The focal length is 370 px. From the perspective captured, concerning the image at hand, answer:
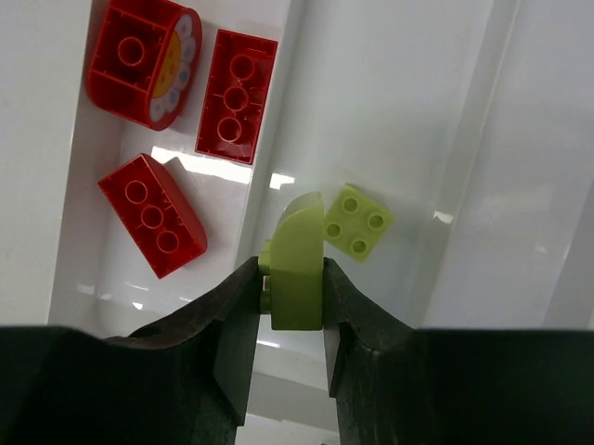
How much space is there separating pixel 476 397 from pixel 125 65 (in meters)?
0.196

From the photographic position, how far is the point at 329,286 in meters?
0.114

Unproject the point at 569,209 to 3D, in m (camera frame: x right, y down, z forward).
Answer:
(0.149, -0.006, 0.204)

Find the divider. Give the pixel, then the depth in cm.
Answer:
[264, 139], 18.4 cm

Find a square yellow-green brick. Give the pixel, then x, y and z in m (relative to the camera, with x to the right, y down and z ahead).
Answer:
[359, 222], at (0.028, 0.001, 0.191)

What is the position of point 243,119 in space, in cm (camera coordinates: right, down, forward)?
(-3.3, -5.3, 19.3)

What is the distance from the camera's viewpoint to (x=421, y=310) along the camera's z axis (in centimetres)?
21.4

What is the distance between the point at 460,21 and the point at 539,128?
72mm

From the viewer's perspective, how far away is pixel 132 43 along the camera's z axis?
0.171 m

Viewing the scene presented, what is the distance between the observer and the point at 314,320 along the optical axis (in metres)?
0.138

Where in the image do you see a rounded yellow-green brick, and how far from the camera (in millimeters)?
[297, 255], 131 millimeters

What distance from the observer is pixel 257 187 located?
0.664 ft

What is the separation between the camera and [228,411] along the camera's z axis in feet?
0.279

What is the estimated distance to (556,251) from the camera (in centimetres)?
20.7

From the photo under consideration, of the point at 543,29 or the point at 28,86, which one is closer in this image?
the point at 543,29

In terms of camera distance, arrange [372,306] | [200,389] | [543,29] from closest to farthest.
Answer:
[200,389] < [372,306] < [543,29]

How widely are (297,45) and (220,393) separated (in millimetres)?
182

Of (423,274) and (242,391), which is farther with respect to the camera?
(423,274)

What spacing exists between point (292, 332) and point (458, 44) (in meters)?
0.189

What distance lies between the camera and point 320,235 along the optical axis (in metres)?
0.130
